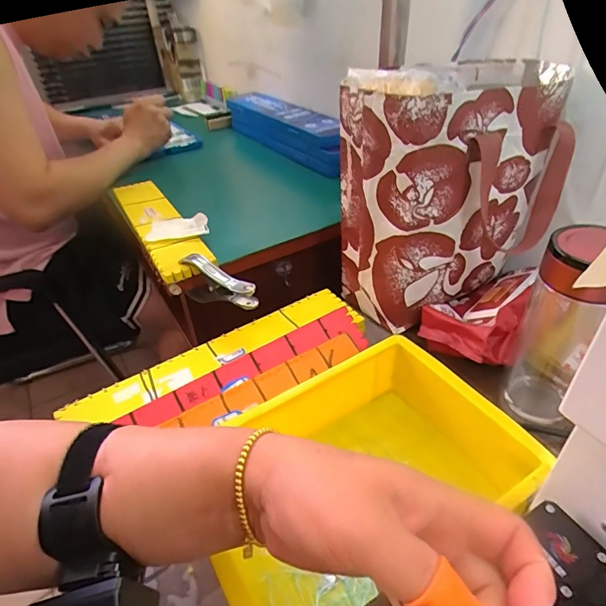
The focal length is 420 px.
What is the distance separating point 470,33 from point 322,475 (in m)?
0.597

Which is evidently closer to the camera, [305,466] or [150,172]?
[305,466]

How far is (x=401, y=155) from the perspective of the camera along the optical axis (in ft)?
1.418

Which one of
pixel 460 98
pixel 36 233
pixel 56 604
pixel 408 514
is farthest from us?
pixel 36 233

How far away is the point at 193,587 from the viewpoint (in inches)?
12.92

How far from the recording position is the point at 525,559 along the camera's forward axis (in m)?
0.183

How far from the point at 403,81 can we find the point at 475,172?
116 millimetres

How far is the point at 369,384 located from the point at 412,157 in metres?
0.236

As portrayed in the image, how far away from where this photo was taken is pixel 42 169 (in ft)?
2.562

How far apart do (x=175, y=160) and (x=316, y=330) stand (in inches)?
32.95

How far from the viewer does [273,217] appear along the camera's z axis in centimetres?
129.0

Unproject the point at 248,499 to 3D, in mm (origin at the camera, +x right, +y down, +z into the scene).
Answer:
(-27, 98, 209)

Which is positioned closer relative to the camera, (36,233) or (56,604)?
(56,604)

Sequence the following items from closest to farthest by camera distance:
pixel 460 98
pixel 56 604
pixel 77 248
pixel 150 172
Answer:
1. pixel 56 604
2. pixel 460 98
3. pixel 77 248
4. pixel 150 172

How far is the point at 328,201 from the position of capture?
3.501ft

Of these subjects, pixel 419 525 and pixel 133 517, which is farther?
pixel 133 517

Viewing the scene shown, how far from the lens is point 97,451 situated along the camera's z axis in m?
0.253

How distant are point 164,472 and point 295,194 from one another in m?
0.963

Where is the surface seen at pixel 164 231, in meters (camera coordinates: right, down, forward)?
(-0.209, -0.108, 0.638)

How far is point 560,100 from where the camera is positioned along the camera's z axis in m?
0.423

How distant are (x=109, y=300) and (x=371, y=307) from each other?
719 millimetres

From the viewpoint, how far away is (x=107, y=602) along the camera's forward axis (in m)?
0.216

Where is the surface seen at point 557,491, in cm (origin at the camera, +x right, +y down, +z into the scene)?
(15.7, 11.6, 26.1)
